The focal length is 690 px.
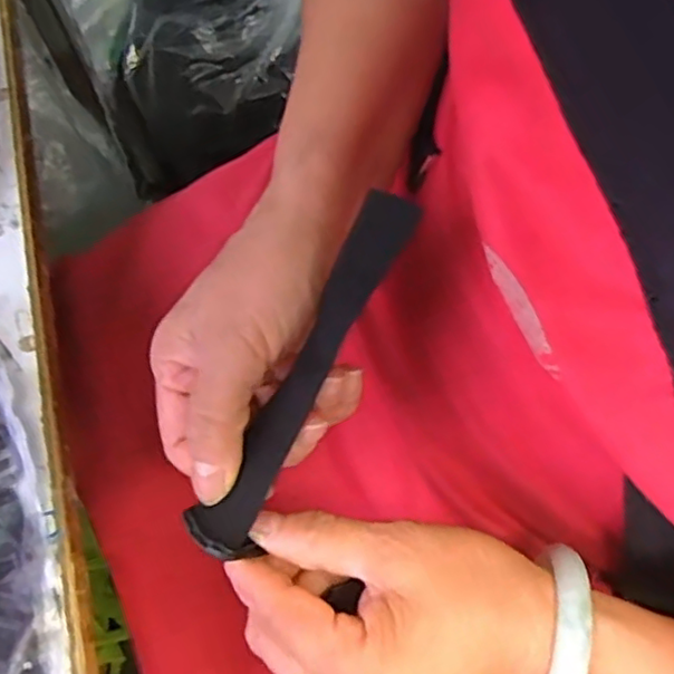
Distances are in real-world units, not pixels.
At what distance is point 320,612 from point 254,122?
0.68m

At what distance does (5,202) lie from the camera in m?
0.39

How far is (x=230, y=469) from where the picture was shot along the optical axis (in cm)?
25.4

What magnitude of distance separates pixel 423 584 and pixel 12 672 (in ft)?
0.58

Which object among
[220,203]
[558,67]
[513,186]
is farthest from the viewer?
[220,203]

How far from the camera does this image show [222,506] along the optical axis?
25.8cm

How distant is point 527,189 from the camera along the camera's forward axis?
0.740 ft

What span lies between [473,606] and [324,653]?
5.5cm

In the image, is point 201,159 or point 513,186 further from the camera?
point 201,159

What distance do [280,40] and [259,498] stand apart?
0.67 meters

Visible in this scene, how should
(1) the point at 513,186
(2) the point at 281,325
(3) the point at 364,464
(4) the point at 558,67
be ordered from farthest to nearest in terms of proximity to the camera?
1. (3) the point at 364,464
2. (2) the point at 281,325
3. (1) the point at 513,186
4. (4) the point at 558,67

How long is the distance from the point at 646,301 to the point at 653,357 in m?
0.02

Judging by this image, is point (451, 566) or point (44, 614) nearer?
point (451, 566)

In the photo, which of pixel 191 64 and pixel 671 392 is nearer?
pixel 671 392

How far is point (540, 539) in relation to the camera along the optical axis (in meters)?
0.32

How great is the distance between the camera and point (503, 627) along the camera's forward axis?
0.24 m

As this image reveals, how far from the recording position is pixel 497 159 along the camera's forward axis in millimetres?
236

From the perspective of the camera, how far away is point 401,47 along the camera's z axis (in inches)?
12.31

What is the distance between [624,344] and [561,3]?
0.10 meters

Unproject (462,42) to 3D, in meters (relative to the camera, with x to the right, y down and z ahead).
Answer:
(0.044, -0.103, 0.241)

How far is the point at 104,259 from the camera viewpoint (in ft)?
1.53

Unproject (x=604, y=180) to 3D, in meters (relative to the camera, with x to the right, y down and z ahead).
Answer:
(0.080, -0.047, 0.207)

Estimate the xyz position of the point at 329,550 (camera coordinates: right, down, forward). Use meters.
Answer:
(-0.003, 0.078, 0.252)
